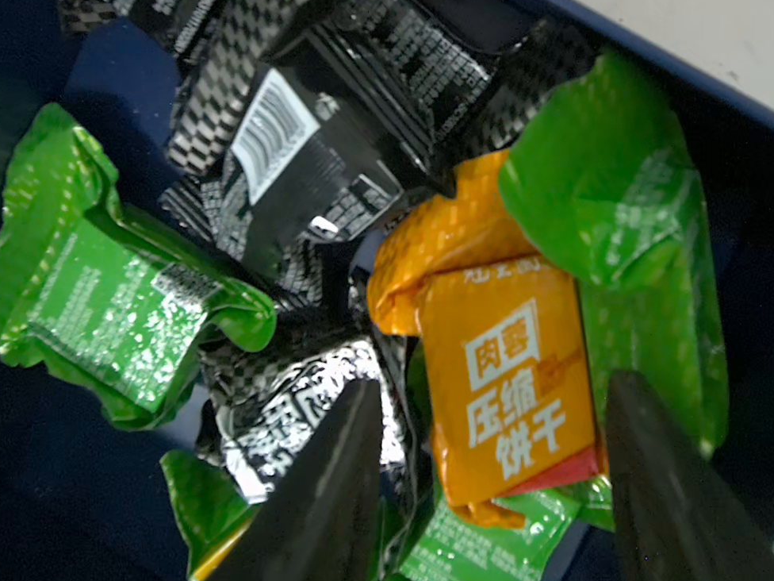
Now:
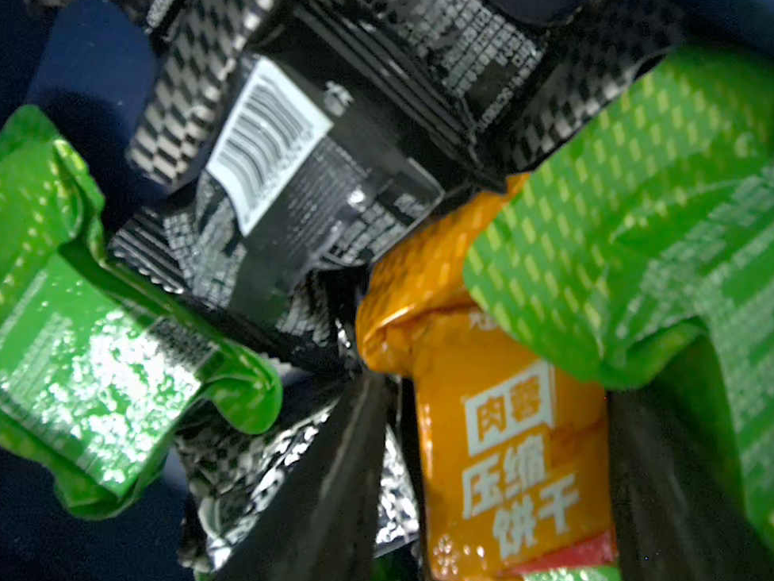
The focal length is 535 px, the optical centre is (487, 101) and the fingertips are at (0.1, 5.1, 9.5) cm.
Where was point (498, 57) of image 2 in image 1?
[455, 78]
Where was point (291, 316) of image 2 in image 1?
[288, 276]
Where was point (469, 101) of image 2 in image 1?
[433, 112]
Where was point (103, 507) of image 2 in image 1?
[139, 422]
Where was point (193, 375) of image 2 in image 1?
[201, 306]
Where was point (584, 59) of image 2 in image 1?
[516, 85]
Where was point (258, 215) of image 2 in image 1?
[263, 190]
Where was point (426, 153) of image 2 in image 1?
[392, 157]
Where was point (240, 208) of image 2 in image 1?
[251, 183]
